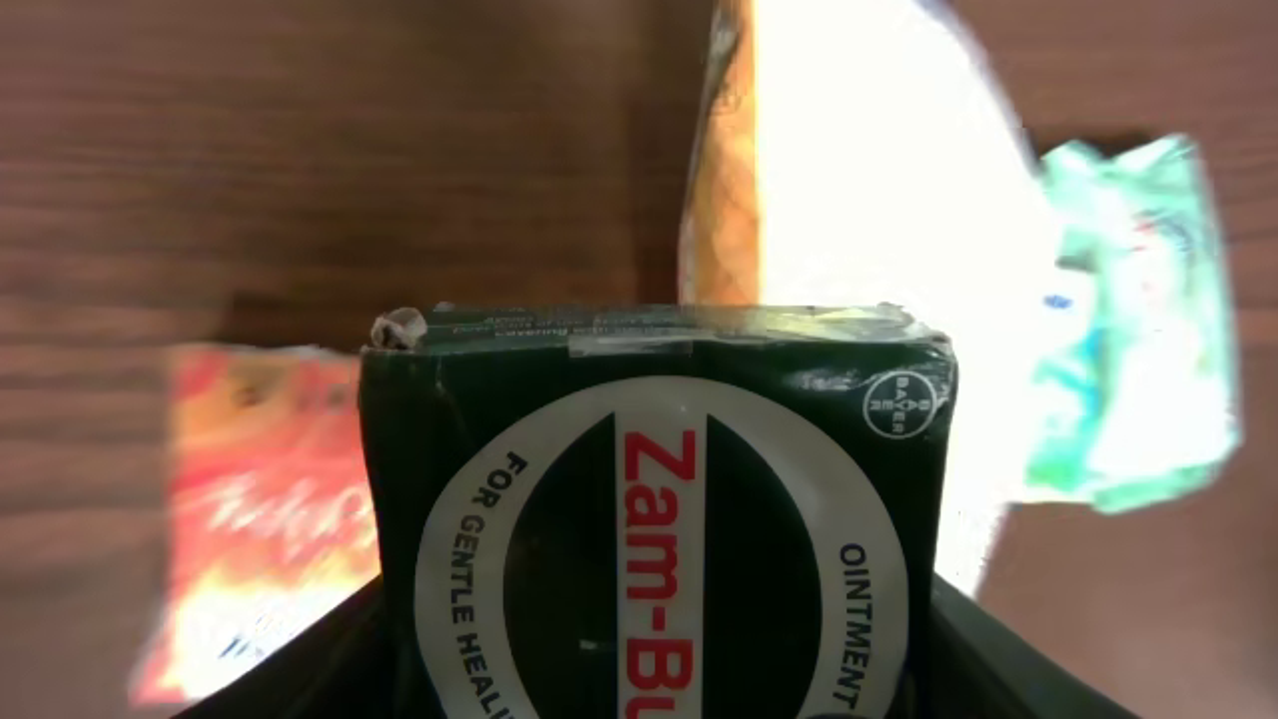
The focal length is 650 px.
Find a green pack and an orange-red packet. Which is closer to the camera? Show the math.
Green pack: at (1129, 318), depth ≈ 20.0 cm
Orange-red packet: at (252, 508), depth ≈ 12.8 cm
Compare the depths: 12.8 < 20.0
Closer: orange-red packet
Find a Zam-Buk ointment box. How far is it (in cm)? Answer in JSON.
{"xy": [659, 498], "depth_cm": 6.7}
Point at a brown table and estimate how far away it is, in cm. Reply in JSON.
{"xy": [300, 162], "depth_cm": 16.4}
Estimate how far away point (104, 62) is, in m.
0.153
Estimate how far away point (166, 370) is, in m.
0.154
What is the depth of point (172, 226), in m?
0.156
